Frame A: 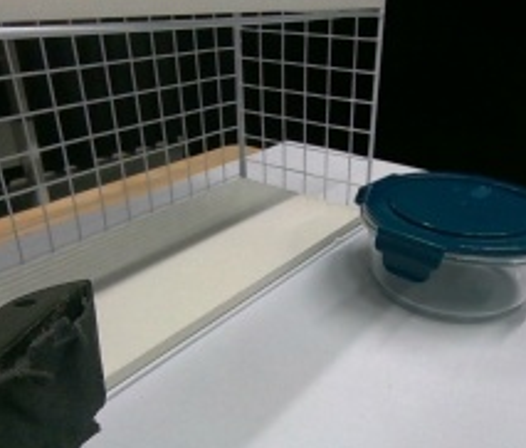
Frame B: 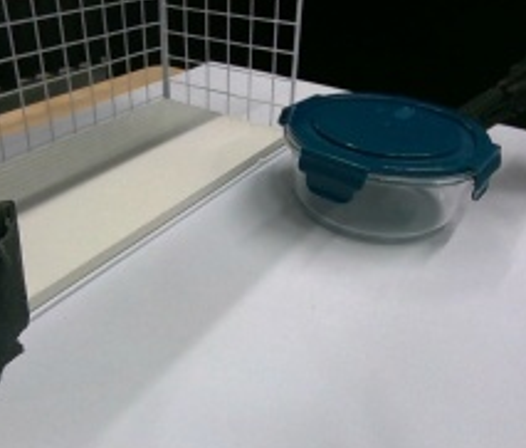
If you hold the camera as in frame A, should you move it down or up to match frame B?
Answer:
Down.
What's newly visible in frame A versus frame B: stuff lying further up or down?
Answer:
Up.
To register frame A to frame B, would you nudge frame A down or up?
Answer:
Up.
